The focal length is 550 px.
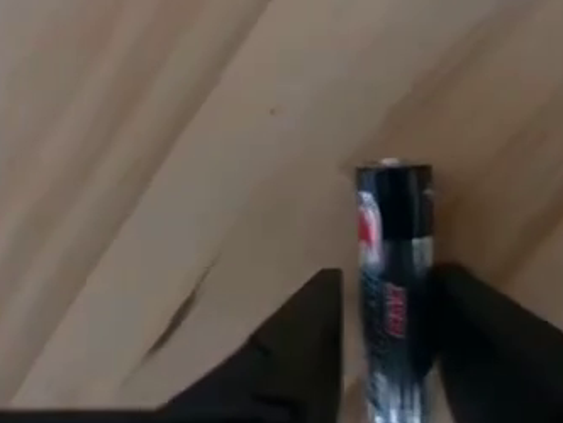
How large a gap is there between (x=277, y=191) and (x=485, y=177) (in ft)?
0.133

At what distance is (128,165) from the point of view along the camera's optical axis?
121mm

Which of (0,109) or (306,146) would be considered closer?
(306,146)

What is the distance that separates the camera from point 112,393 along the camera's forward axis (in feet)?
0.430

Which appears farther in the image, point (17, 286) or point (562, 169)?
point (17, 286)

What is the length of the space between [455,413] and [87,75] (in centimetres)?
9.9

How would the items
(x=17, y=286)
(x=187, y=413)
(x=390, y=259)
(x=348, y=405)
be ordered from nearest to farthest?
(x=187, y=413) → (x=390, y=259) → (x=348, y=405) → (x=17, y=286)

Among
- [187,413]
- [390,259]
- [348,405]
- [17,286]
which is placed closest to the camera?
[187,413]

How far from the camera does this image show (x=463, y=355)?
0.084 m

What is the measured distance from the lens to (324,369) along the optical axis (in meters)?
0.072

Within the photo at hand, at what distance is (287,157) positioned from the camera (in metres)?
0.109

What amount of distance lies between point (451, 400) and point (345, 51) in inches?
2.58

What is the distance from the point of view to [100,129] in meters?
0.121

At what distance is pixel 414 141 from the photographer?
0.332 feet

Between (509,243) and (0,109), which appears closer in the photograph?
(509,243)

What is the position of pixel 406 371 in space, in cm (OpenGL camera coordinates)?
(2.2, -2.8, -9.6)

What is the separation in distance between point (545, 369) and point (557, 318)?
4.0cm

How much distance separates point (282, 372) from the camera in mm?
65

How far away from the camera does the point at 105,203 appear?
0.124 meters

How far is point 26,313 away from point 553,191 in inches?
4.68

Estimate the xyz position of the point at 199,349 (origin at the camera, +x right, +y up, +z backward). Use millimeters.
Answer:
(-18, -30, -122)

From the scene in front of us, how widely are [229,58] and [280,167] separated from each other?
2.4 cm

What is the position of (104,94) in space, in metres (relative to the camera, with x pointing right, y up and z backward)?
(-0.037, 0.025, -0.120)
